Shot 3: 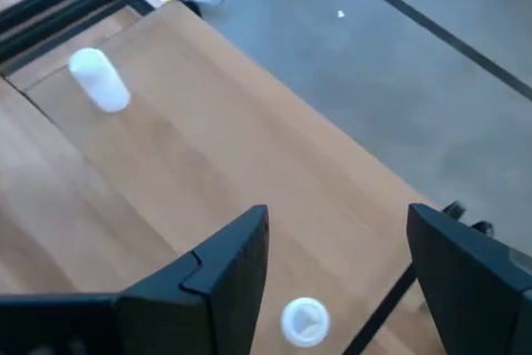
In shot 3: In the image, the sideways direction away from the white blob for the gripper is right.
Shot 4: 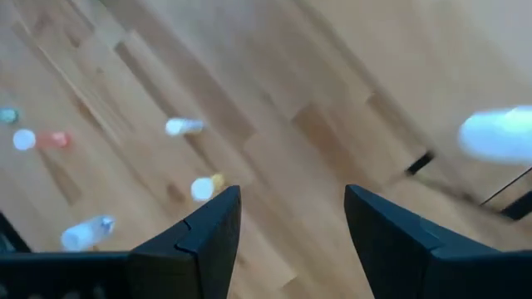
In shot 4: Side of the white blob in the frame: right.
